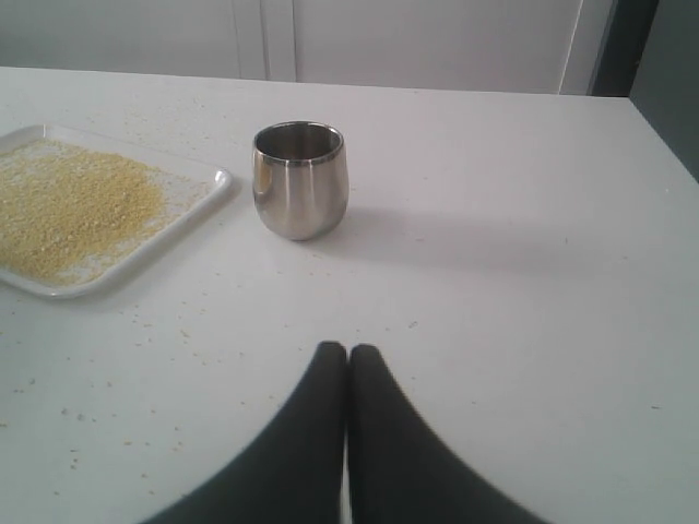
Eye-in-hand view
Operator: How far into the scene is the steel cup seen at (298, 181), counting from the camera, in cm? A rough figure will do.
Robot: 42
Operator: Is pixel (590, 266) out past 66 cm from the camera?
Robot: no
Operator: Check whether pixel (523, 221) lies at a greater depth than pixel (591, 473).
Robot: yes
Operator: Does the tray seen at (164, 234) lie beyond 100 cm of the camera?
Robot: no
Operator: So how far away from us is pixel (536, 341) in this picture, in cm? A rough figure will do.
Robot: 37
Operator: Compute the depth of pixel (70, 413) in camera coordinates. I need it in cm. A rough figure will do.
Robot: 32
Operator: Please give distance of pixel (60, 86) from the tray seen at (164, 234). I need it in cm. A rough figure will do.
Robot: 45
